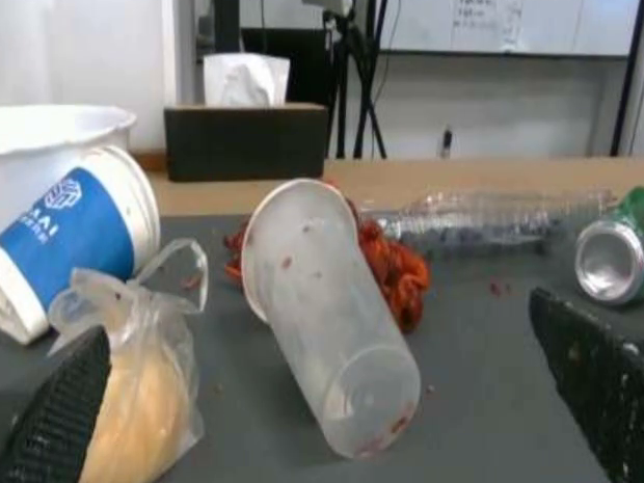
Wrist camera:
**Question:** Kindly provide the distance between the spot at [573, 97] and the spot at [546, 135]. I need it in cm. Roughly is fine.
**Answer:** ~22 centimeters

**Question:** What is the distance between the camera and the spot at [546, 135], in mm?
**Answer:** I'd estimate 3184 millimeters.

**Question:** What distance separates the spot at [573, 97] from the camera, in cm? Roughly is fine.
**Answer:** About 316 centimeters from the camera.

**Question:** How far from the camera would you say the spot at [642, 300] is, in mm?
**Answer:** Around 463 millimeters.

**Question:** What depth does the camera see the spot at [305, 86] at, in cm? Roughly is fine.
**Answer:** Around 261 centimeters.

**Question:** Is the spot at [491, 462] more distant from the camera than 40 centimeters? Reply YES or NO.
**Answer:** NO

